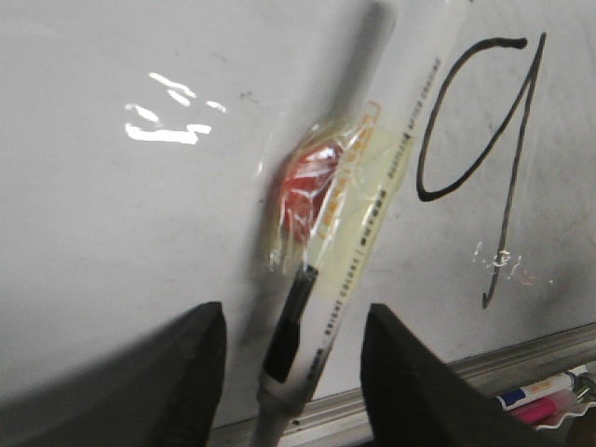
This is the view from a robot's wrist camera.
Q1. Between the whiteboard at (140, 233) and the grey edge rail at (521, 358), what's closest to the camera?
A1. The whiteboard.

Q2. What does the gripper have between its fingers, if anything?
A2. A white marker with tape on it

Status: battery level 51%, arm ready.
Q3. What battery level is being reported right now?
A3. The battery level is reported as 51%.

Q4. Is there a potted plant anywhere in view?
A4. No, there is no potted plant in view.

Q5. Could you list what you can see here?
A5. I can see a whiteboard with a black line drawn on it, a metal edge rail, a white marker with tape and something red beside it, dark gripper fingers, and a few more pens at the lower right.

